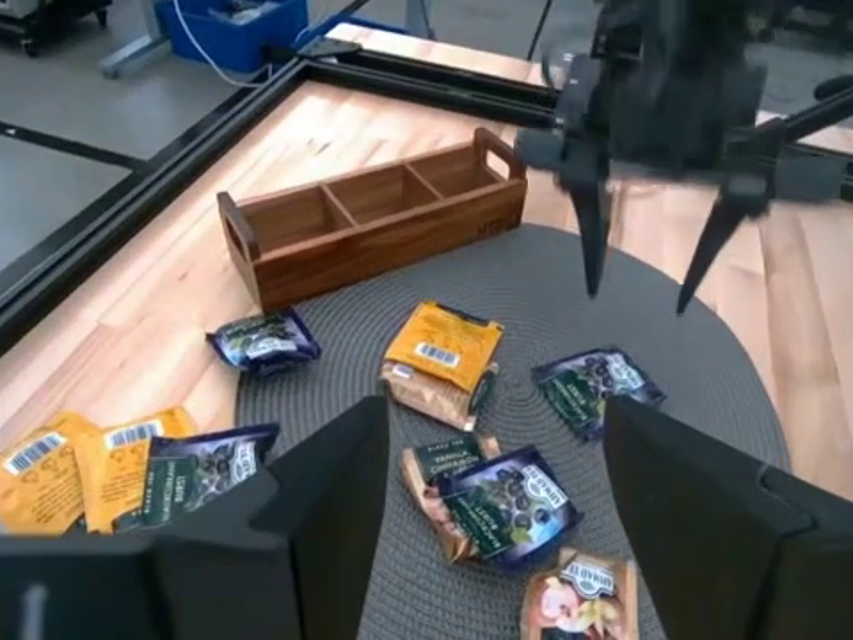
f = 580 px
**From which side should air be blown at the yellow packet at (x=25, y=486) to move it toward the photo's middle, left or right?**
left

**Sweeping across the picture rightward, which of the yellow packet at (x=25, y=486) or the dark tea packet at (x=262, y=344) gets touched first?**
the yellow packet

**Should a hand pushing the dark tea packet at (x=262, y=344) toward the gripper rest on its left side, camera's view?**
yes

